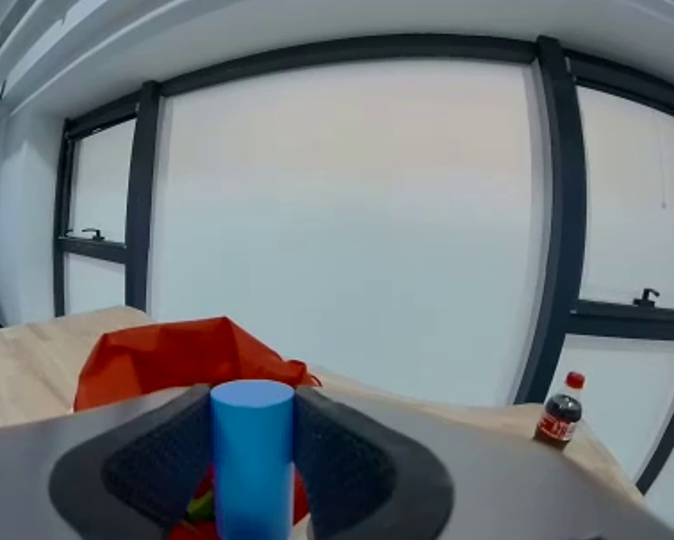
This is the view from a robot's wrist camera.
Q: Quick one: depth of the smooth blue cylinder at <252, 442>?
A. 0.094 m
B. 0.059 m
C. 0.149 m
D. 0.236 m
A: A
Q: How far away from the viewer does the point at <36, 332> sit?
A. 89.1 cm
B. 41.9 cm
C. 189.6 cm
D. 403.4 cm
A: B
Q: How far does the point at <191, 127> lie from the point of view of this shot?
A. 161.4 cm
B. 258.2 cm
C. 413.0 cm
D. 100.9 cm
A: D
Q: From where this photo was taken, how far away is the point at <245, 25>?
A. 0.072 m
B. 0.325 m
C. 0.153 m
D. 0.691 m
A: D
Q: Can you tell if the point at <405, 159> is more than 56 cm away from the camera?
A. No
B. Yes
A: B
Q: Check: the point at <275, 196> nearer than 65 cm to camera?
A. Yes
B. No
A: B
